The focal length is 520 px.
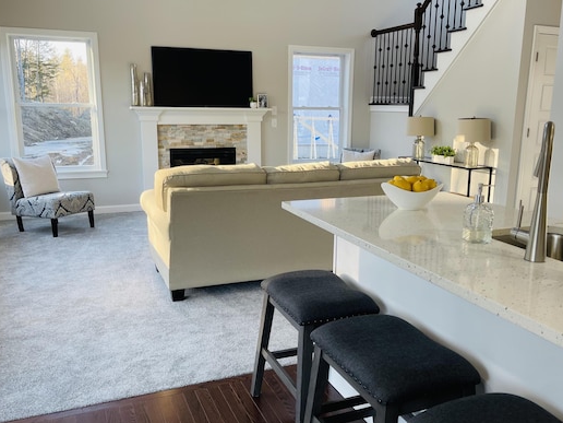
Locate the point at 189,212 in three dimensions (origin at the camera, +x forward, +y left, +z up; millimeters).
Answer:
(3723, 658, -8)

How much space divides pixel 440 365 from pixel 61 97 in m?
6.38

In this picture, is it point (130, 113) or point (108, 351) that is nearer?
point (108, 351)

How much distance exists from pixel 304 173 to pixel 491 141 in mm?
2869

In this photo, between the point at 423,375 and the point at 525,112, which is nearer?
the point at 423,375

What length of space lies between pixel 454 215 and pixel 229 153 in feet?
17.9

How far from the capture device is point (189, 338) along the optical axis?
3.30m

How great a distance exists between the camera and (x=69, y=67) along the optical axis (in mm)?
6680

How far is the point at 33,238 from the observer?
5659 millimetres

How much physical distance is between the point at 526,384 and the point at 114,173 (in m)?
6.31

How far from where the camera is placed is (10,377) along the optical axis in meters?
2.82

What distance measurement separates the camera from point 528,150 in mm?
5612

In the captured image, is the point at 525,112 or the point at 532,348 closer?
the point at 532,348

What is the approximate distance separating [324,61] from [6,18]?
4.33m

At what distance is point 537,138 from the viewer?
559 cm

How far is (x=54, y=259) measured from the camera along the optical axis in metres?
4.94

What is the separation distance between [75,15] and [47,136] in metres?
1.55

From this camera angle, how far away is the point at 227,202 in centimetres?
381

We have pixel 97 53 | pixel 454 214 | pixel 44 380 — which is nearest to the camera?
pixel 454 214

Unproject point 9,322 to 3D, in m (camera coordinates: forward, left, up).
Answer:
(3.51, 1.82, -0.74)

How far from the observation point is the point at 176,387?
275cm

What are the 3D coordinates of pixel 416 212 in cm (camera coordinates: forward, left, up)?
(237, -62, 0)

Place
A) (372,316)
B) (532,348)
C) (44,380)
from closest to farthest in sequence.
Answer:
(532,348)
(372,316)
(44,380)
